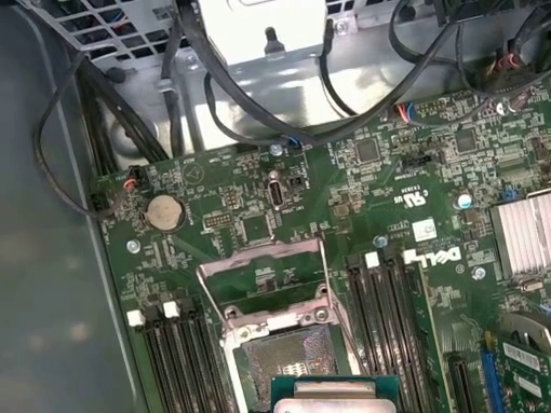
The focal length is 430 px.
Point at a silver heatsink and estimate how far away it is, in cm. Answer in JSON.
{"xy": [538, 234], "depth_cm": 24.8}
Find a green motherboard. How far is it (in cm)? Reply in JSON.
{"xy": [384, 223], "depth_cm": 25.6}
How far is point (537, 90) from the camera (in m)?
0.254
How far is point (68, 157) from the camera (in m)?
0.239
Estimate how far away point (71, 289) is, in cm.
20.9
